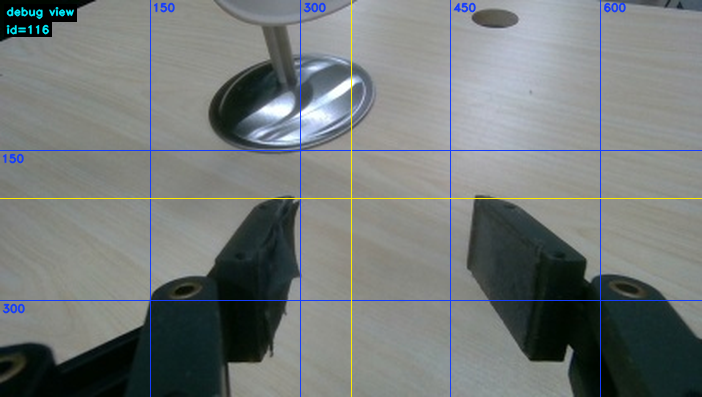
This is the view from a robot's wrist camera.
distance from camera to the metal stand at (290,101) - 12.2 inches
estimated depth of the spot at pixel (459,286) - 7.9 inches
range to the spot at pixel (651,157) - 9.9 inches
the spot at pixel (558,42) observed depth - 14.0 inches
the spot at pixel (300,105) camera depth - 12.0 inches
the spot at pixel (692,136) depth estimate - 10.2 inches
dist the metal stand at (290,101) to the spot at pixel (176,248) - 6.0 inches
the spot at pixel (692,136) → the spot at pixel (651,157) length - 1.7 inches
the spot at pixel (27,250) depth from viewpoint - 9.6 inches
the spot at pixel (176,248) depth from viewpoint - 9.2 inches
